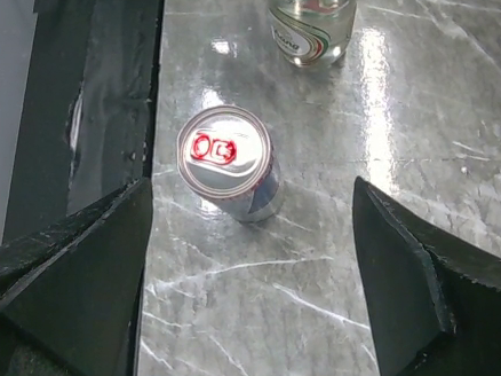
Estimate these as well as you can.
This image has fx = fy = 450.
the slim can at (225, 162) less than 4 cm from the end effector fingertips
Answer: no
